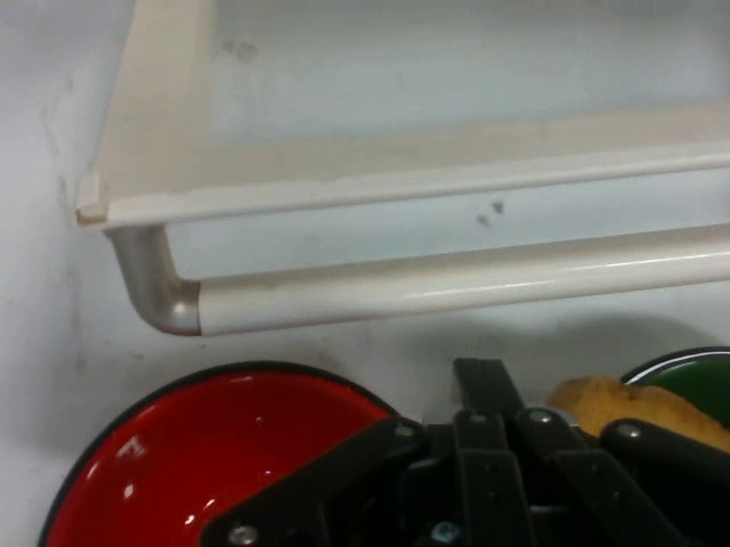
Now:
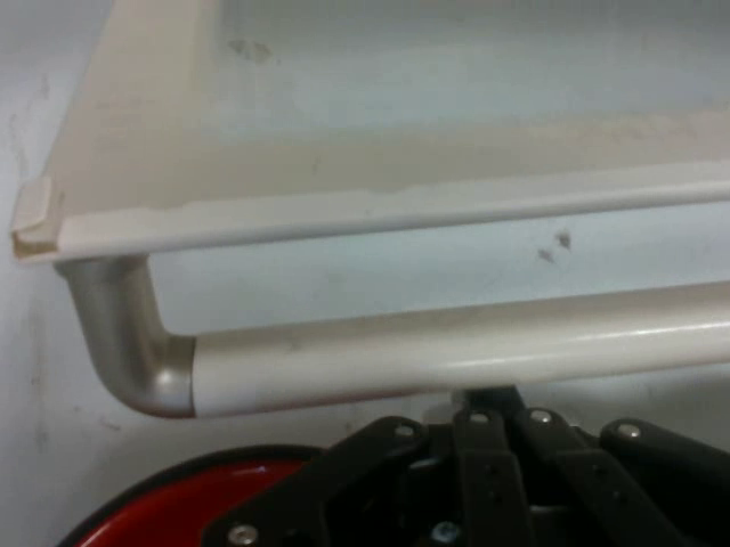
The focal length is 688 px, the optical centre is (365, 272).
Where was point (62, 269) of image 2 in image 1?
[108, 234]
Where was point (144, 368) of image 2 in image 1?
[164, 301]
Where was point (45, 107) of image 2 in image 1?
[70, 99]
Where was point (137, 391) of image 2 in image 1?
[159, 316]
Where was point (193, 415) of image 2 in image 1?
[200, 334]
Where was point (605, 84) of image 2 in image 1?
[537, 74]
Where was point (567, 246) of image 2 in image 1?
[500, 211]
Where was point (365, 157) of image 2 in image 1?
[312, 155]
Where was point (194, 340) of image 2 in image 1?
[199, 283]
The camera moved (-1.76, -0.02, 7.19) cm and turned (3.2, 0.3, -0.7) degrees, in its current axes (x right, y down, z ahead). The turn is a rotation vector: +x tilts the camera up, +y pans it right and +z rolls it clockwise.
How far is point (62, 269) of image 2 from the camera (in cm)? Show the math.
In image 1: (108, 234)
Lens distortion: small
Without the rotation = (108, 234) rotated by (-3.2, -0.3, 0.7) degrees = (105, 269)
Shift in x = 105 - 62 = 43 px
Pixels from centre = 105 - 365 = -260 px
Depth = (focal length * move right - pixels from centre * move ahead) / shift = (688 * (-1.76) - (-260) * 7.19) / 43 = (-1210.88 - (-1869.4)) / 43 = 658.52 / 43 = 15.3 cm
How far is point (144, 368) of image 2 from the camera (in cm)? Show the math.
In image 1: (164, 301)
Lens distortion: small
Without the rotation = (164, 301) rotated by (-3.2, -0.3, 0.7) degrees = (159, 337)
Shift in y = 337 - 368 = -31 px
Pixels from centre = 337 - 272 = 65 px
Depth = (focal length * move down - pixels from centre * move ahead) / shift = (688 * (-0.02) - 65 * 7.19) / (-31) = (-13.76 - 467.35) / (-31) = -481.11 / (-31) = 15.5 cm
